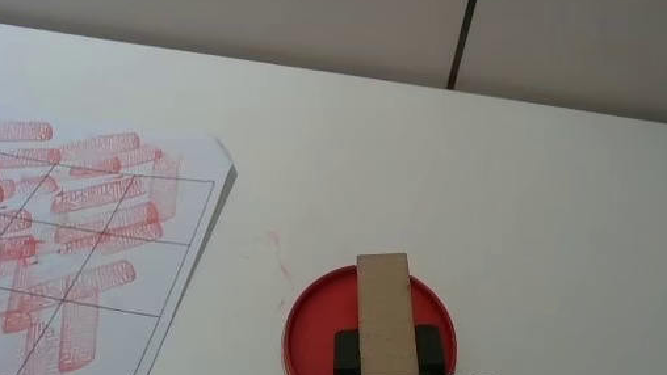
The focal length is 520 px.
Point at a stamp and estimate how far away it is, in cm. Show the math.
Location: (387, 324)
Endpoints: (359, 332), (414, 329)
Apparent size = √((414 - 359)² + (332 - 329)²) = 55 px
Real size ≈ 1.8 cm
Distance from the camera = focal length × real size / apparent size = 520 × 1.8 / 55 = 17.0 cm
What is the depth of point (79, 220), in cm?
21.8
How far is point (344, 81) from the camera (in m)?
0.295
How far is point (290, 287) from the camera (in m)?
0.214
